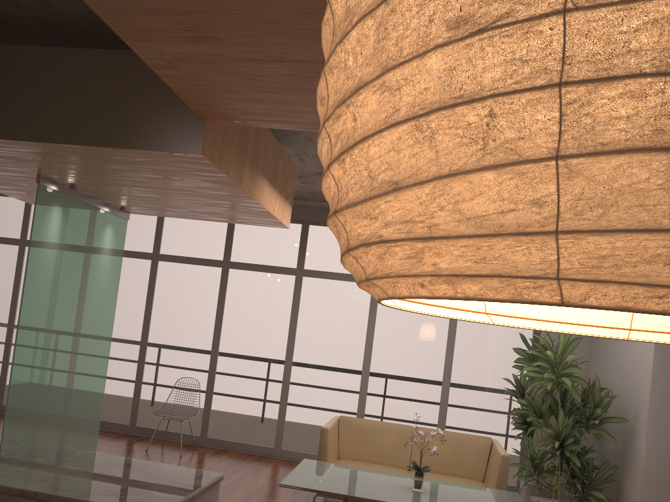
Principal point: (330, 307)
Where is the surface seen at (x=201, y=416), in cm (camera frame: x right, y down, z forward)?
(-173, 146, 771)

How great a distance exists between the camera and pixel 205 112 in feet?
9.93

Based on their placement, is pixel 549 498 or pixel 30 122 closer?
pixel 30 122

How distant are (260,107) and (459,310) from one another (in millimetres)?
2588

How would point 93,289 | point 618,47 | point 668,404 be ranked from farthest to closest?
1. point 93,289
2. point 668,404
3. point 618,47

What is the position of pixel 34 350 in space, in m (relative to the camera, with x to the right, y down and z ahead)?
(-2.28, 0.33, 4.44)

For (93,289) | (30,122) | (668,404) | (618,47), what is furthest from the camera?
(93,289)

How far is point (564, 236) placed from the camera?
0.23m

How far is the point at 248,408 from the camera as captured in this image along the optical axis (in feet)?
25.0

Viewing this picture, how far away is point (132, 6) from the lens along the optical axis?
6.72 ft

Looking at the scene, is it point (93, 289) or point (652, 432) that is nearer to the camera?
point (652, 432)

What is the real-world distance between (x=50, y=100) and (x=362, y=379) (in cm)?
499

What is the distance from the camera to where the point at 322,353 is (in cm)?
750

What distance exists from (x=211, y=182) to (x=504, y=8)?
3790 mm

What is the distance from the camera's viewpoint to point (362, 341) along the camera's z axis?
743cm

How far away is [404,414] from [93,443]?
145 inches

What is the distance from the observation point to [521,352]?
6.65m

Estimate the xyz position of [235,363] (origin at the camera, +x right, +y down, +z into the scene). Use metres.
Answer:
(-1.26, 0.75, 7.67)

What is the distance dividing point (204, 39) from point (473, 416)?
19.4ft

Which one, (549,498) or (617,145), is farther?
(549,498)

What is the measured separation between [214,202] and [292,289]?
10.4 ft

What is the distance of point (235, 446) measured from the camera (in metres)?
7.60

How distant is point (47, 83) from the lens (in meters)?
3.38
